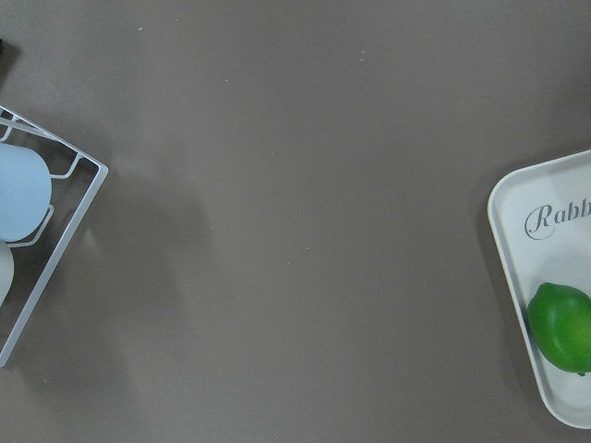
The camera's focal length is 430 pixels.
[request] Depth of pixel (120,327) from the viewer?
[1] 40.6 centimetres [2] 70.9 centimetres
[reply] [1] 40.6 centimetres
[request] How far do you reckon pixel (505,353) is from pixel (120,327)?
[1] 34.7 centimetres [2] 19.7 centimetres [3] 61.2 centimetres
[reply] [1] 34.7 centimetres
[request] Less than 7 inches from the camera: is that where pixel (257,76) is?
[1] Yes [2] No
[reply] [2] No
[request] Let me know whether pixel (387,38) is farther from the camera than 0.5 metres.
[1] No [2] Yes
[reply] [1] No
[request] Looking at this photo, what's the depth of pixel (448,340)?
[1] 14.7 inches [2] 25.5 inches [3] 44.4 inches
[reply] [1] 14.7 inches
